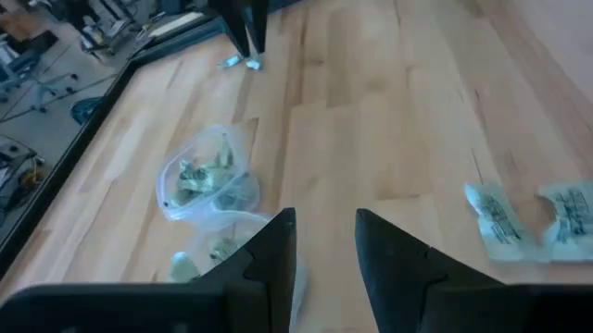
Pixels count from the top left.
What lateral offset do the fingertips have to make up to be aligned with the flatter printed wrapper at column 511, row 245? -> Right by 11.8 cm
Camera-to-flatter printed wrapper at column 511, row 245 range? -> ~17.8 cm
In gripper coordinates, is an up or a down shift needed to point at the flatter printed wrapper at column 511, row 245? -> Down
